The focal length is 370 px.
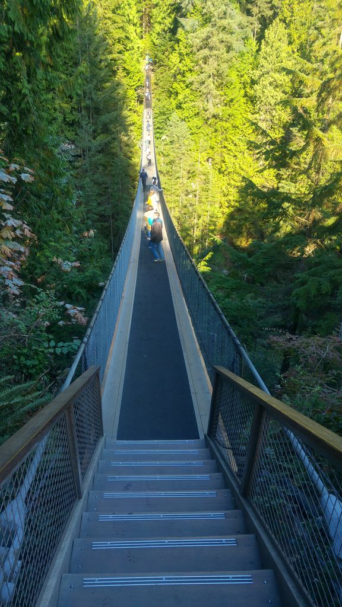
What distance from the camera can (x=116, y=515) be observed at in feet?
8.06

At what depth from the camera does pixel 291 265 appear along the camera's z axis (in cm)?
1050

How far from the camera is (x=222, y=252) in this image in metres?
24.5

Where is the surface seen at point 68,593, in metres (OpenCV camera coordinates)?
(-0.49, 1.39, 1.75)

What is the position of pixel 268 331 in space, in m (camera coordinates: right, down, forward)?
(2.93, 0.83, 11.09)

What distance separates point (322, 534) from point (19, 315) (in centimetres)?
604

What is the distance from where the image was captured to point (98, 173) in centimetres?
2211

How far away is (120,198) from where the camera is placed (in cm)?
2322

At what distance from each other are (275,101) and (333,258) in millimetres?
19636

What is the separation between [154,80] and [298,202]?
4306 cm

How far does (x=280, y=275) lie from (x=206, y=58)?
29288 millimetres

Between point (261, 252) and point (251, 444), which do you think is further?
point (261, 252)

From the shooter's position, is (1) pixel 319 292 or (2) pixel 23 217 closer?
(2) pixel 23 217

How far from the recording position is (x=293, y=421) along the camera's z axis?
68.8 inches

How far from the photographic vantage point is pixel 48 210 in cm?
658

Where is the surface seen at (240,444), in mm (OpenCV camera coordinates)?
(533, 1091, 2826)

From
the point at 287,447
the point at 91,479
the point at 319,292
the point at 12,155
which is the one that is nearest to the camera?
the point at 287,447

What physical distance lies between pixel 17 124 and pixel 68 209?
1.80 meters

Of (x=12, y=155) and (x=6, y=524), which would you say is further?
(x=12, y=155)

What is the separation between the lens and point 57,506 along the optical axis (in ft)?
6.77

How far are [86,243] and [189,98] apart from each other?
27524 millimetres

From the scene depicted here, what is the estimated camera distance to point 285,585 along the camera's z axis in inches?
68.5

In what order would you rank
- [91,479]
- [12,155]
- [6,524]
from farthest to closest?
1. [12,155]
2. [91,479]
3. [6,524]
